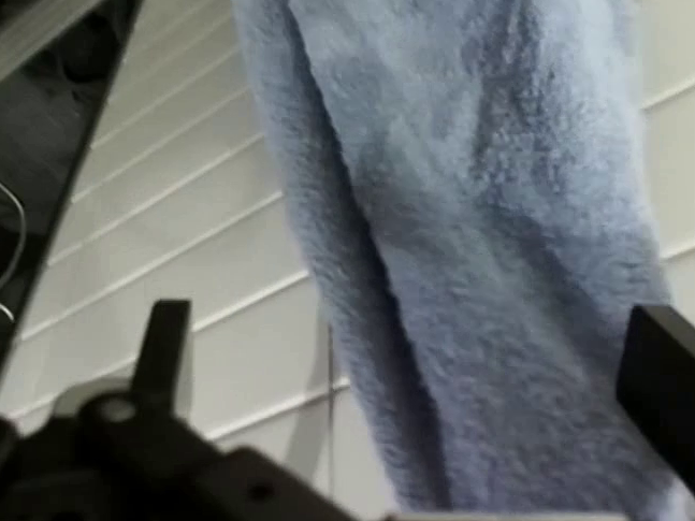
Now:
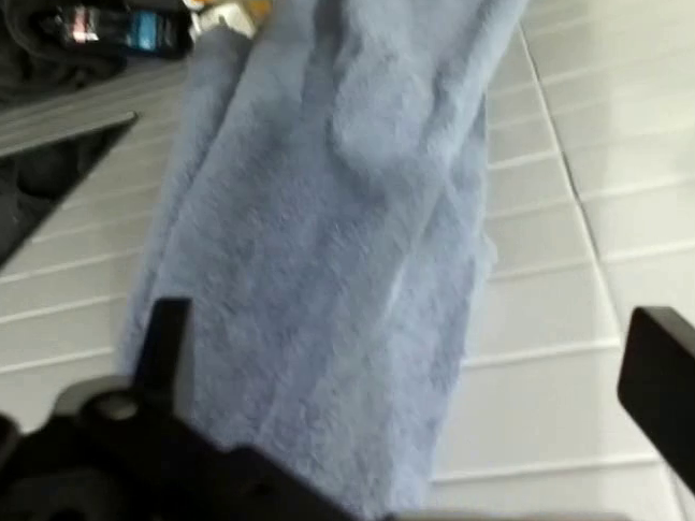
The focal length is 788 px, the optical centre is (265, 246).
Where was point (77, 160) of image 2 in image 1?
[113, 30]
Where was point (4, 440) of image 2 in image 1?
on the gripper
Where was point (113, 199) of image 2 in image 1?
[166, 36]
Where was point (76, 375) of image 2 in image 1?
[204, 191]
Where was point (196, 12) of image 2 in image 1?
out of view
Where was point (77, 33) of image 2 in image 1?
out of view
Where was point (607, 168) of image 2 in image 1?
out of view
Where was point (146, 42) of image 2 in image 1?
out of view
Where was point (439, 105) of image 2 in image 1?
out of view
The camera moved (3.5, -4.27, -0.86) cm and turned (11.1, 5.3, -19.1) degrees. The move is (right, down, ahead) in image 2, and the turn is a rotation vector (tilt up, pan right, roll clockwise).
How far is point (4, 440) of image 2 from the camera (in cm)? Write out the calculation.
Match in image 1: it moves with the camera, so can't triangulate
Estimated depth ≈ 10.4 cm
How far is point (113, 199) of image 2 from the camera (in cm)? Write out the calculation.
Match in image 1: (166, 36)
Lens distortion: small
Corrected for the turn = (166, 36) rotated by (-11.1, -5.3, 19.1) degrees = (145, 157)
Disparity in y = 157 - 199 = -42 px
Pixels from centre = 157 - 246 = -89 px
Depth = (focal length × move down - pixels from centre × move ahead) / disparity = (788 × (-4.27) - (-89) × (-0.86)) / (-42) = (-3364.76 - 76.54) / (-42) = -3441.3 / (-42) = 81.9 cm
